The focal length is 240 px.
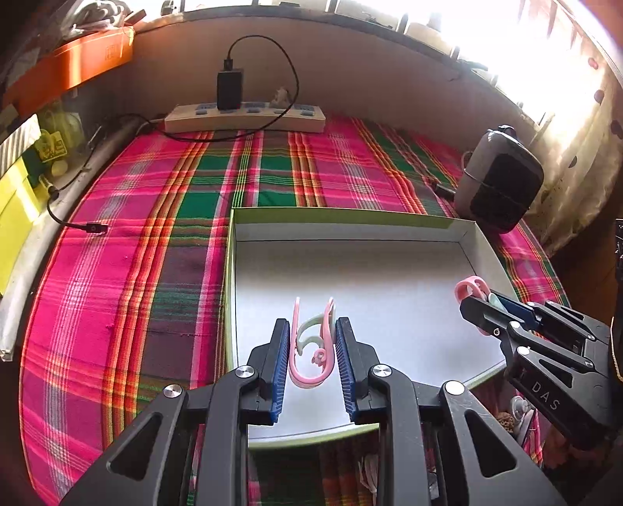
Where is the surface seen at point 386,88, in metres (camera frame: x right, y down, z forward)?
(0.153, -0.361, 0.377)

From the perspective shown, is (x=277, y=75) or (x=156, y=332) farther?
(x=277, y=75)

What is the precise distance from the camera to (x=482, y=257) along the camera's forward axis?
0.207m

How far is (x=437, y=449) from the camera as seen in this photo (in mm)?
50

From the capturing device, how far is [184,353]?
0.427 feet

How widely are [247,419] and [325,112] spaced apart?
1.670 ft

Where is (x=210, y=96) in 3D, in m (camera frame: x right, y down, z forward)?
(-0.191, -0.320, 0.344)

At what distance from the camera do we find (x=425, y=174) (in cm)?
33.1

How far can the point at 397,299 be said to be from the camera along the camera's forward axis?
0.182 meters

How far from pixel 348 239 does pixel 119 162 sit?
0.326 m

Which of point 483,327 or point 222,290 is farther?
point 222,290

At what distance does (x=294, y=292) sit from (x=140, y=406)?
135mm

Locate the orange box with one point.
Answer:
(83, 58)

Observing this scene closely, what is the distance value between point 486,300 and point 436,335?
50mm

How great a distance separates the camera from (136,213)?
0.185 metres

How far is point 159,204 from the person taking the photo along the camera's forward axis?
0.197 metres

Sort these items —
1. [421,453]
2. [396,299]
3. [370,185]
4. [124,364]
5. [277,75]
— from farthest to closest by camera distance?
1. [277,75]
2. [370,185]
3. [396,299]
4. [124,364]
5. [421,453]

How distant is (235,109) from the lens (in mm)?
307
